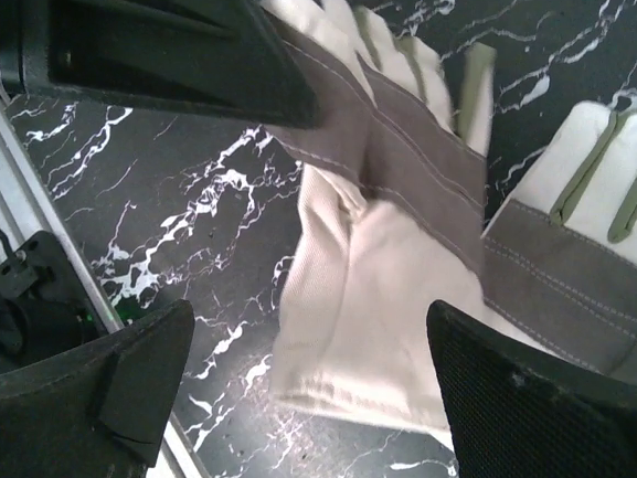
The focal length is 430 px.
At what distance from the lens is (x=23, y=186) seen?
417 millimetres

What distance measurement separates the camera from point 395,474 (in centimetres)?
28.2

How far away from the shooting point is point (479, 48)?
32.6cm

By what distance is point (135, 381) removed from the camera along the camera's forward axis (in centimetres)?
10.0

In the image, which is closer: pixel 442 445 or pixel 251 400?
pixel 442 445

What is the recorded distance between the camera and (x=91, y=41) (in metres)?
0.11

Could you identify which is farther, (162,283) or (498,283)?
(162,283)

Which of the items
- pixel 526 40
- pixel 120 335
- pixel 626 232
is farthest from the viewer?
pixel 526 40

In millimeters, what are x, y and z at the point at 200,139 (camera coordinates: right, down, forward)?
(-102, -86, 376)

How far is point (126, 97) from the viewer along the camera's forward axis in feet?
0.37

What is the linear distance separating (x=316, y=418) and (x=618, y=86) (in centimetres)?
31.1

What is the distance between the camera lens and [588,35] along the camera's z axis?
31.0 centimetres

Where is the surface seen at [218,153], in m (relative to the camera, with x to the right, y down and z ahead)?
(-0.085, -0.072, 0.368)

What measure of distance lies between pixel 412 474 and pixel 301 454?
7.7cm

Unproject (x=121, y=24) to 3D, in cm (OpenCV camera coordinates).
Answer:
(-5.1, -5.5, 11.3)

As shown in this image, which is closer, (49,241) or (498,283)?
(498,283)

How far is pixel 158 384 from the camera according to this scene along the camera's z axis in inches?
4.51

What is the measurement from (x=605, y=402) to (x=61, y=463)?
8.8 cm

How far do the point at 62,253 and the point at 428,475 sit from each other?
348mm

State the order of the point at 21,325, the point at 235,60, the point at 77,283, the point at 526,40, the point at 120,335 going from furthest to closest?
the point at 77,283 > the point at 526,40 > the point at 21,325 > the point at 235,60 > the point at 120,335

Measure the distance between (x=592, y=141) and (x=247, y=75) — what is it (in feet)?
0.81

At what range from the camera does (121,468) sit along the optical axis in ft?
0.31

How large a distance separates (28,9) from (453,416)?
0.480ft
